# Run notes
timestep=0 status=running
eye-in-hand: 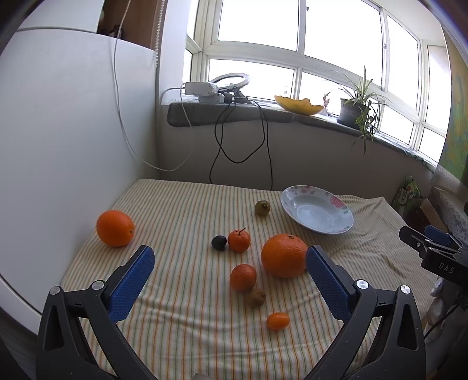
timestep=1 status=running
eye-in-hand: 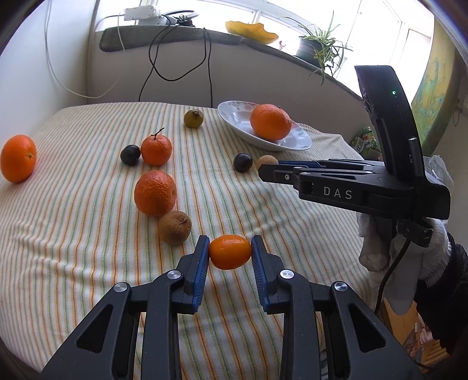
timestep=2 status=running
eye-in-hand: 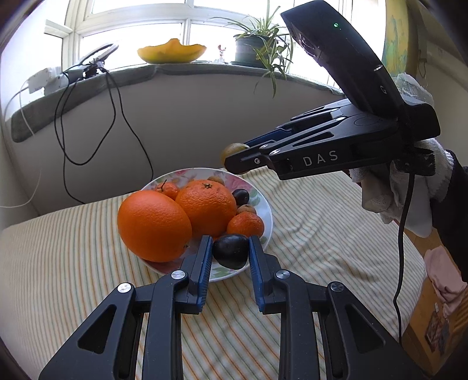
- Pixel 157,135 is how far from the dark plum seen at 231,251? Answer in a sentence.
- Measured point to point, the dark plum seen at 231,251 and pixel 157,135 are 15.5 in apart.
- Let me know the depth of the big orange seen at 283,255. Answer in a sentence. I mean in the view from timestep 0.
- The camera sees the big orange seen at 283,255 at a depth of 8.8 in.
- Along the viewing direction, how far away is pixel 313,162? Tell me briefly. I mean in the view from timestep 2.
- The picture puts pixel 313,162 at a depth of 3.4 in.
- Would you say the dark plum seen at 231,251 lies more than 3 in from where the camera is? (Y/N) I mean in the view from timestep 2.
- Y
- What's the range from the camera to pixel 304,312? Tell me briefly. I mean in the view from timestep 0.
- The camera is separated from pixel 304,312 by 7.5 in.
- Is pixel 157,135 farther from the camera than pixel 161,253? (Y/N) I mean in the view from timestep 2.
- Y
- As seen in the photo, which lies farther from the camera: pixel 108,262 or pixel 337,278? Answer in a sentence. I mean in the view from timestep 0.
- Between pixel 337,278 and pixel 108,262, the one that lies farther from the camera is pixel 108,262.
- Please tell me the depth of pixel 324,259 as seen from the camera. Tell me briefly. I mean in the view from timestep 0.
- In camera coordinates, pixel 324,259 has a depth of 3.3 in.
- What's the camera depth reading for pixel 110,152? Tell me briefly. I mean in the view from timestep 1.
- Measured from the camera, pixel 110,152 is 7.5 in away.
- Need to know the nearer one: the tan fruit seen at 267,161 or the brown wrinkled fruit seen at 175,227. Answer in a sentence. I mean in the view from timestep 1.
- Comparing the tan fruit seen at 267,161 and the brown wrinkled fruit seen at 175,227, the smaller distance from the camera belongs to the brown wrinkled fruit.
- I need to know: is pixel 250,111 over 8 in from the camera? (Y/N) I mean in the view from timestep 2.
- Y
